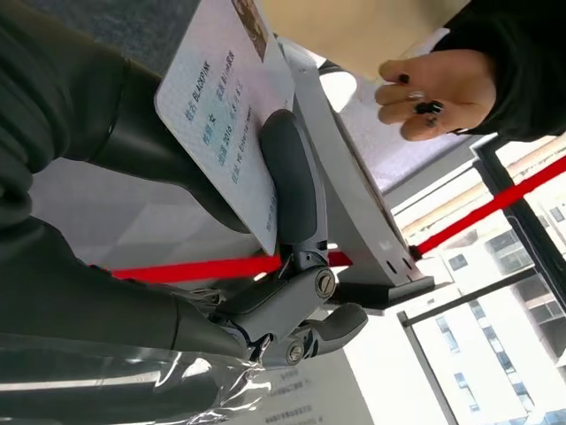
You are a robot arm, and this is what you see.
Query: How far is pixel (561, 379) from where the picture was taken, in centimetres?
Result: 275.9 centimetres, roughly.
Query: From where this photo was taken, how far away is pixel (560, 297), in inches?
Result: Somewhere near 106.8 inches.
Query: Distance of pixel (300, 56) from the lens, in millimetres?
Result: Maybe 1456 millimetres.
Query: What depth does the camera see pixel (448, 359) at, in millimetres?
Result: About 3326 millimetres from the camera.
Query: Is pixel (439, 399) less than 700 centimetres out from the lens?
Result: Yes
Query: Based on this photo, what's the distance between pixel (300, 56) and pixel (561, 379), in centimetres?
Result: 305.4 centimetres
